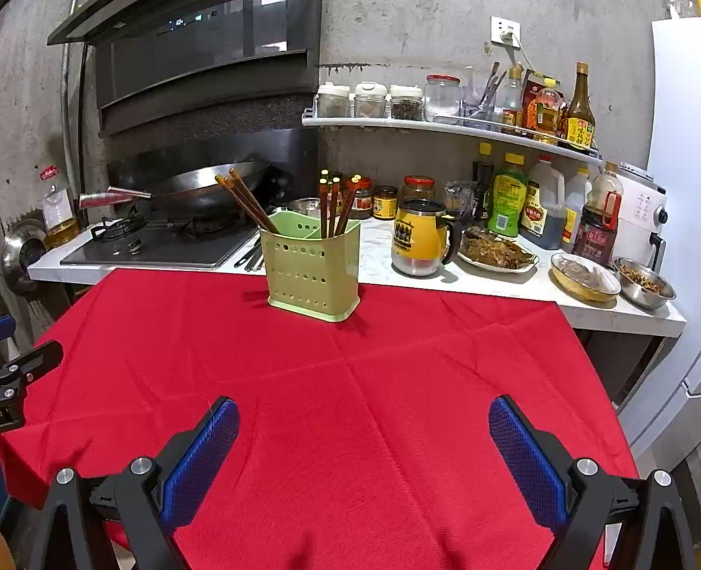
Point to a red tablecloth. <358, 397>
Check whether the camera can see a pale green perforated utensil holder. Yes
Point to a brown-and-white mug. I can't tell, because I don't see any brown-and-white mug.
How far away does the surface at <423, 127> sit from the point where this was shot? About 673 millimeters
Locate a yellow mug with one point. <418, 244>
